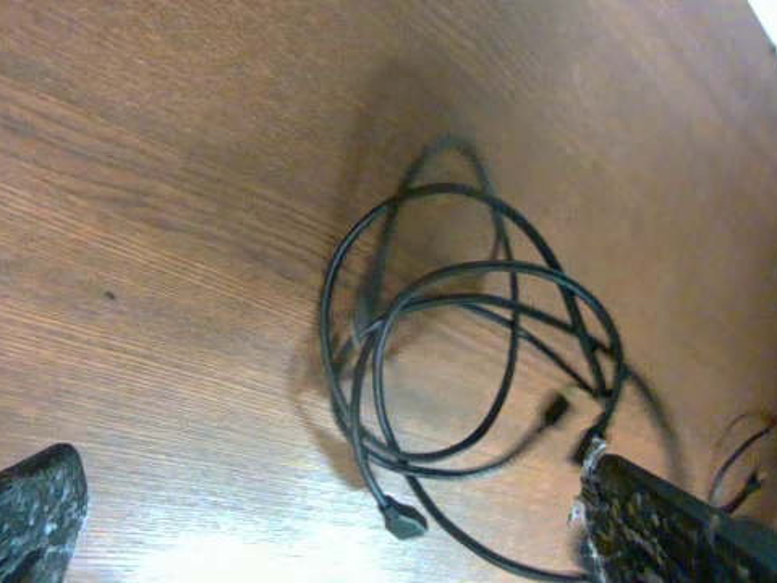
<question>in gripper frame, up/down to the black plug at 405,520 in centimeters?</question>
<answer>21.9 down</answer>
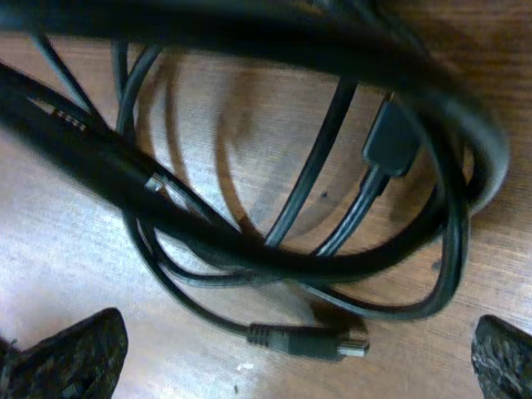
<question>in gripper frame, up/down to the plug at 317,343 in centimeters?</question>
<answer>4.7 down</answer>
